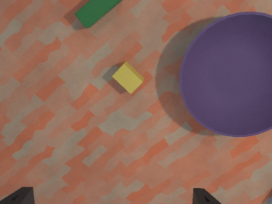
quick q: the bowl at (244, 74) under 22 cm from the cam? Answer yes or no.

no

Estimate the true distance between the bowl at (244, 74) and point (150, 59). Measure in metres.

They're about 0.126 m apart.

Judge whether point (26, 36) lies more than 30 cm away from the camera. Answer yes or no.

yes

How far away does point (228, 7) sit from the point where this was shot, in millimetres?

It's about 376 mm away.

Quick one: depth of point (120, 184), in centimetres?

Point (120, 184) sits about 46.3 cm away.

